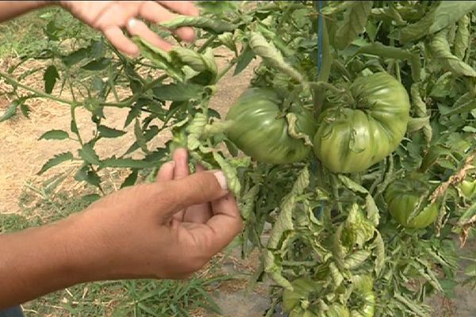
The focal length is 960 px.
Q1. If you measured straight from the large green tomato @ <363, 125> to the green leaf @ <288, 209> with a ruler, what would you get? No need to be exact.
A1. 4 inches

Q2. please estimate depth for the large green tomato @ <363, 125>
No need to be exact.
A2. 34 inches

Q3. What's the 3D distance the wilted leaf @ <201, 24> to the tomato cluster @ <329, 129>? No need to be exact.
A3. 6 inches

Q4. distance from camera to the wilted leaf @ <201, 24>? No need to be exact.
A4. 33 inches

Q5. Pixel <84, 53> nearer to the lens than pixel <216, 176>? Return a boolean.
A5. false

